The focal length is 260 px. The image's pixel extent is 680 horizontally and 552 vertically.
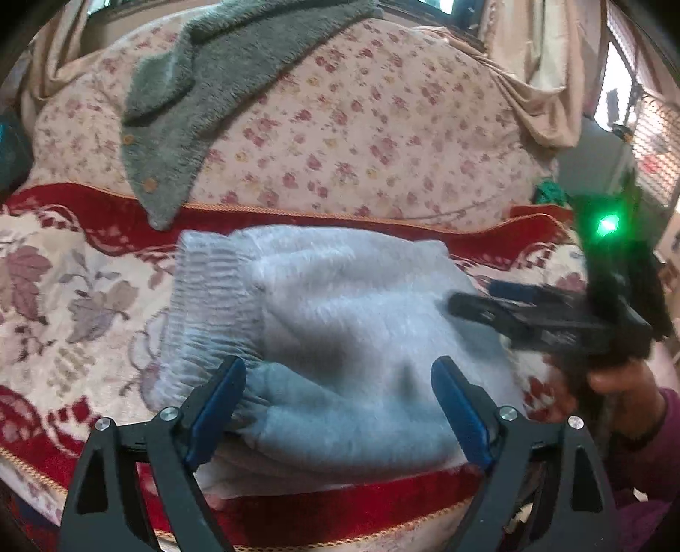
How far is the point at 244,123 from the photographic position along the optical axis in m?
0.432

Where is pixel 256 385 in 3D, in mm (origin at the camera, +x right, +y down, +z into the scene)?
(-41, 53, 115)

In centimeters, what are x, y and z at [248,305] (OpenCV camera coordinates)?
(-5.2, 1.7, 14.3)

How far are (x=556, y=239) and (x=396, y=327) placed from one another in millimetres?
642

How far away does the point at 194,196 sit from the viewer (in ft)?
1.381

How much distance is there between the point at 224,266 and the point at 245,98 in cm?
43.3

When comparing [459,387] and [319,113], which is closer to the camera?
[459,387]

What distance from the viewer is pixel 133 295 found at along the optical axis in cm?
27.8

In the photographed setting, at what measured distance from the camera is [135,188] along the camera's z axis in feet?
1.202

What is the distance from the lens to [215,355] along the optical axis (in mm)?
117

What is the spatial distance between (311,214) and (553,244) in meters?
0.597

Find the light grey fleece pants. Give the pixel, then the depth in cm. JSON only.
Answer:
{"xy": [341, 324], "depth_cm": 15.1}

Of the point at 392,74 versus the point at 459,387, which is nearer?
the point at 459,387

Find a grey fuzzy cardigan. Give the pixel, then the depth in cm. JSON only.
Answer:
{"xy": [204, 93], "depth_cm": 34.8}

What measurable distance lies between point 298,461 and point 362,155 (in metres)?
0.524

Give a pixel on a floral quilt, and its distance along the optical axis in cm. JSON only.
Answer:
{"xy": [384, 127], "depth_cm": 49.8}

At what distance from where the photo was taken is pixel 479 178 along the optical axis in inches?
23.50

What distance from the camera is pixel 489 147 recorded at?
60.1cm

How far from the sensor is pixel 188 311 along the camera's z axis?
0.130 meters

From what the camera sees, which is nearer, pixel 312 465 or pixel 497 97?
pixel 312 465
